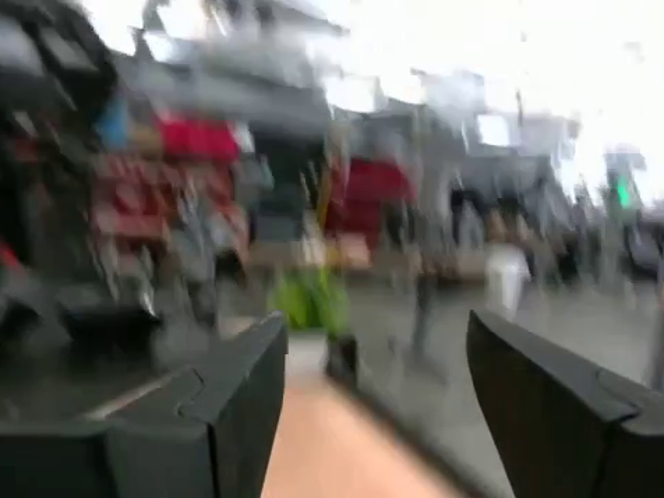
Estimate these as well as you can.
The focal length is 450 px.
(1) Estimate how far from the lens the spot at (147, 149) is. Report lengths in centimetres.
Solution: I'd estimate 210.9 cm.
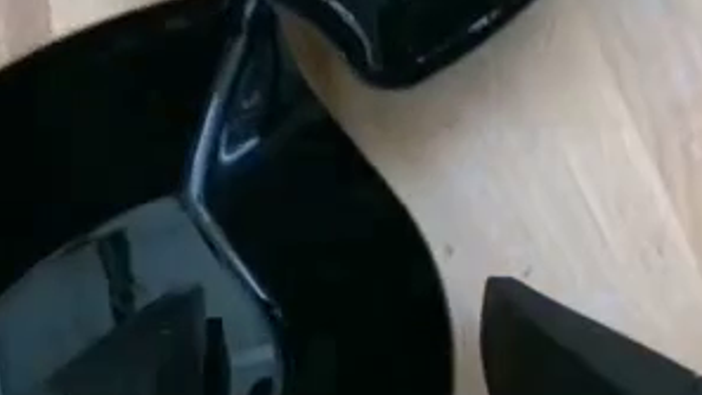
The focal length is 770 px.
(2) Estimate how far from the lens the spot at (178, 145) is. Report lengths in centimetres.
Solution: I'd estimate 11.2 cm.
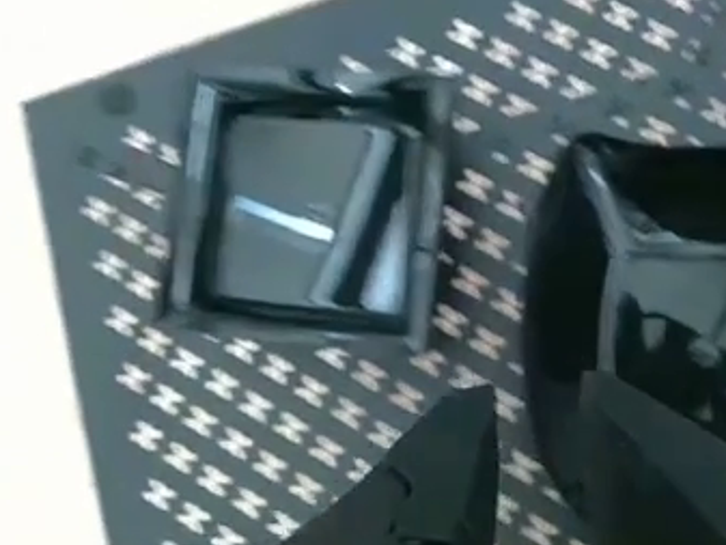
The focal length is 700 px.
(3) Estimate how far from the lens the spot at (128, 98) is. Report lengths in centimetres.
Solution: I'd estimate 20.8 cm.
